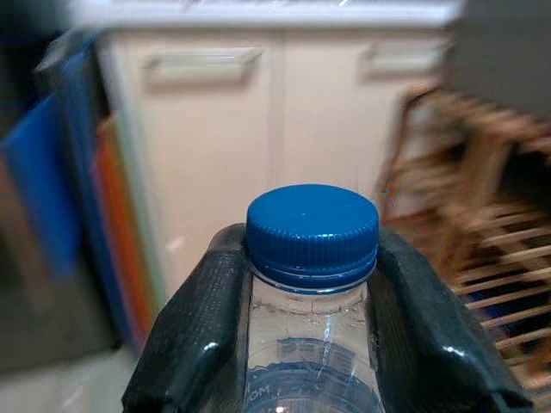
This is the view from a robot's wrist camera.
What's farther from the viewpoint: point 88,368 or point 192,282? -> Point 88,368.
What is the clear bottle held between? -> Two dark gripper fingers.
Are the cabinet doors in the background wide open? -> No, the cabinet doors are closed.
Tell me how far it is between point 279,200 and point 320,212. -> 1.1 cm.
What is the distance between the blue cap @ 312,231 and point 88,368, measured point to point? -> 107.6 cm.
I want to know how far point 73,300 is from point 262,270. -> 89.6 cm.
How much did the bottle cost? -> Can't tell from the photo.
